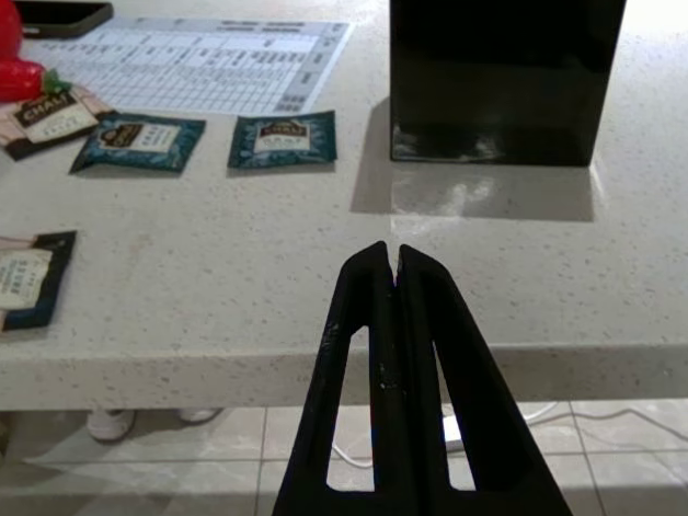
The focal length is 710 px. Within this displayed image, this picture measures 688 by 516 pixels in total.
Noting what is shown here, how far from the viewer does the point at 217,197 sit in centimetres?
44.1

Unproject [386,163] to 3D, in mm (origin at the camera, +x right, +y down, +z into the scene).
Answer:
(28, -62, 483)

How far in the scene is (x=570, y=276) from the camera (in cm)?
38.0

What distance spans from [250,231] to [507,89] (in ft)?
0.595

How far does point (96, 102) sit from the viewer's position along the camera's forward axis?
55.0 cm

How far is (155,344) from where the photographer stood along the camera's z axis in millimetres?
325

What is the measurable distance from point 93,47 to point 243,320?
1.424 ft

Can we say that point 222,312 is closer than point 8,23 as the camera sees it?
Yes

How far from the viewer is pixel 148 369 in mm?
320

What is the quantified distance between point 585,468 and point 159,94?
1106 mm

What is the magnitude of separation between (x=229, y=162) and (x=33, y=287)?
6.64 inches

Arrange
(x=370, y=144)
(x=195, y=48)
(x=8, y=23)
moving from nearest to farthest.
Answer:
(x=370, y=144), (x=8, y=23), (x=195, y=48)

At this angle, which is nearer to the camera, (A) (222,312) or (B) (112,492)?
(A) (222,312)

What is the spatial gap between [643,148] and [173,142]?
1.043ft

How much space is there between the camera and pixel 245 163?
18.49 inches

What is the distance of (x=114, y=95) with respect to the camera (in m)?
0.577

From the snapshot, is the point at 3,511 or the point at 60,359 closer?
the point at 60,359

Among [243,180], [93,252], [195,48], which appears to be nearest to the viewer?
[93,252]

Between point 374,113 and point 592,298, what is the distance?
0.241 m

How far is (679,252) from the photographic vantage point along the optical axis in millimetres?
396

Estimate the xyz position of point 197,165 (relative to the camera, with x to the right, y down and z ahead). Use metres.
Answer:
(-0.098, -0.060, 0.476)

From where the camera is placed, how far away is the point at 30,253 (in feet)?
1.191

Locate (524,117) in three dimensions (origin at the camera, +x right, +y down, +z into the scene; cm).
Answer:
(11.4, -8.8, 45.6)
